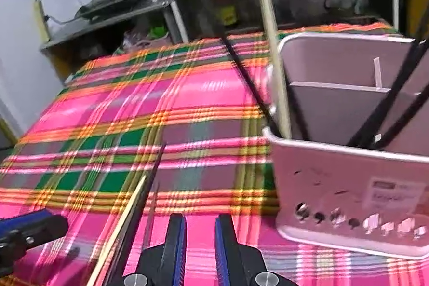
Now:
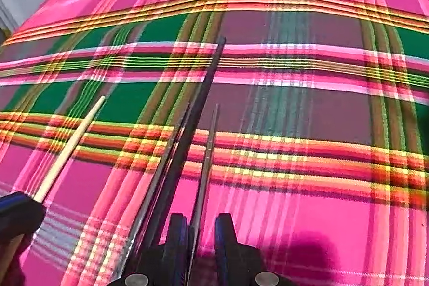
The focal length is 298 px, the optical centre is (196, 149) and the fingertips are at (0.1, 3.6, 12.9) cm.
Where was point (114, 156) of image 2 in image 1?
[110, 209]
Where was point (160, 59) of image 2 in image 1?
[131, 156]
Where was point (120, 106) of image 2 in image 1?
[111, 184]
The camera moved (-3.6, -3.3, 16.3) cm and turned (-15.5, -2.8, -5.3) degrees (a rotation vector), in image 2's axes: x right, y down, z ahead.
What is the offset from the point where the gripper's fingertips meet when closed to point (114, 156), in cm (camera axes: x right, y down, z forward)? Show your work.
In image 1: (110, 209)
Lens distortion: too large to triangulate
Depth: about 16.9 cm
Right of the camera = (x - centre x) * depth / focal length = (114 - 196) * 16.9 / 298 = -4.7 cm
Down from the camera = (y - centre y) * depth / focal length = (156 - 149) * 16.9 / 298 = 0.4 cm
Offset = (right, down, depth) - fingertips = (-4.7, 0.4, 16.9) - (0.1, 3.6, 12.9) = (-4.8, -3.2, 4.0) cm
Between the fingers? no
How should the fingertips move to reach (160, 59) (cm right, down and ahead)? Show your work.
In image 1: (131, 156)
Lens distortion: too large to triangulate
Depth: about 21.1 cm
Right of the camera: about -2.7 cm
Down from the camera: about -6.6 cm
Offset = (right, down, depth) - fingertips = (-2.7, -6.6, 21.1) - (0.1, 3.6, 12.9) = (-2.8, -10.2, 8.2) cm
Between the fingers? no
